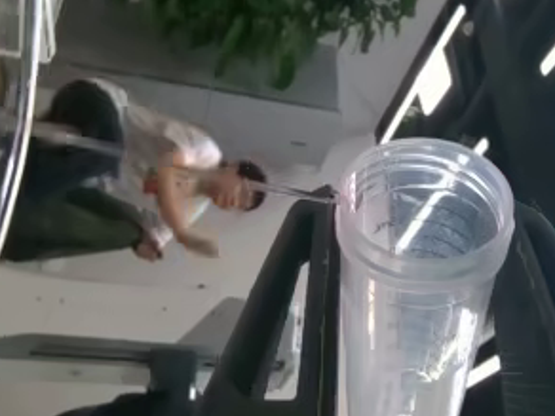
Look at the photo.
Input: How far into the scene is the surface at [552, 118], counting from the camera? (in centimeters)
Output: 441.9
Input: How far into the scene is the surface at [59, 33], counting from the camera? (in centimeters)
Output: 321.1
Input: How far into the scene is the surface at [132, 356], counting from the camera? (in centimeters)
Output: 182.5
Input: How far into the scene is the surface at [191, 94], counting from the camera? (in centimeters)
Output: 327.7
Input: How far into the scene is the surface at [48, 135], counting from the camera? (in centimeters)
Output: 211.0
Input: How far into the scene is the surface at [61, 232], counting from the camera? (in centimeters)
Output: 228.7
